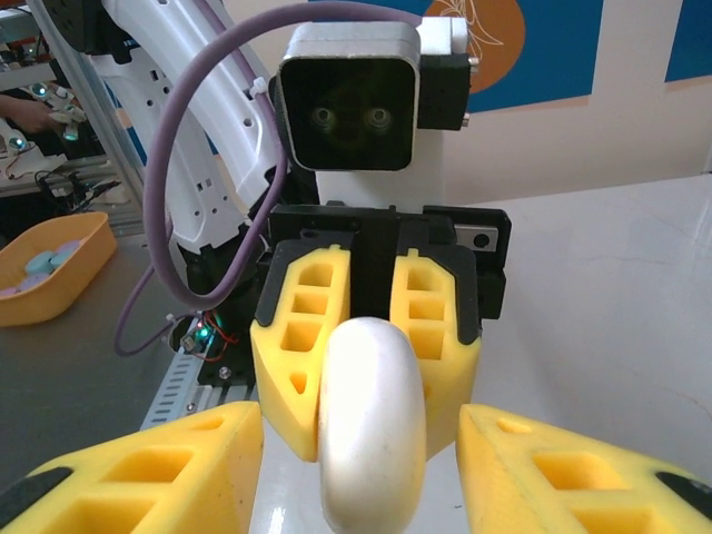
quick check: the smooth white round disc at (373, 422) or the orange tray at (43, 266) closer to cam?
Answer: The smooth white round disc.
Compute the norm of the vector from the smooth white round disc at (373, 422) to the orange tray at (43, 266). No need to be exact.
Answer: 848 mm.
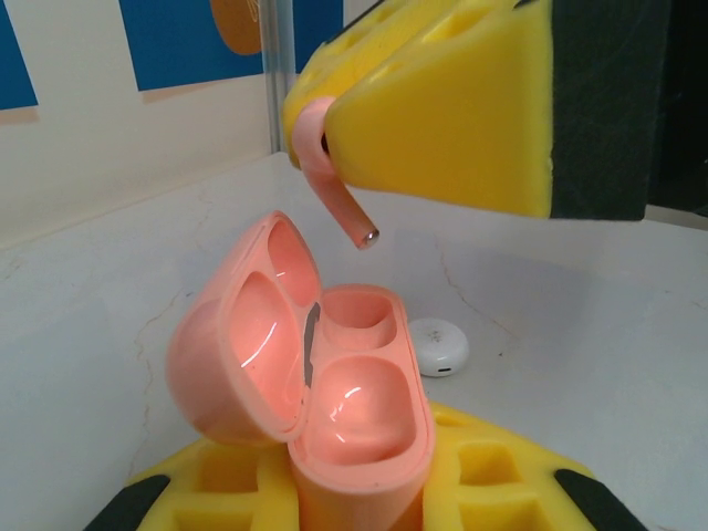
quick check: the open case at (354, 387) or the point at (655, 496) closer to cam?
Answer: The open case at (354, 387).
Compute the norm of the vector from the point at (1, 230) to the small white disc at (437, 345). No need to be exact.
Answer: 481 mm.
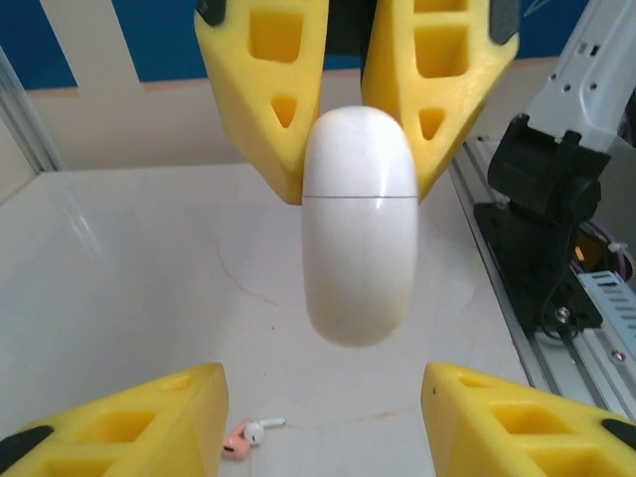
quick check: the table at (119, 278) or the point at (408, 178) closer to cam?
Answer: The point at (408, 178).
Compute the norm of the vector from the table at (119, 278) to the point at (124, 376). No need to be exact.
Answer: 144 mm.
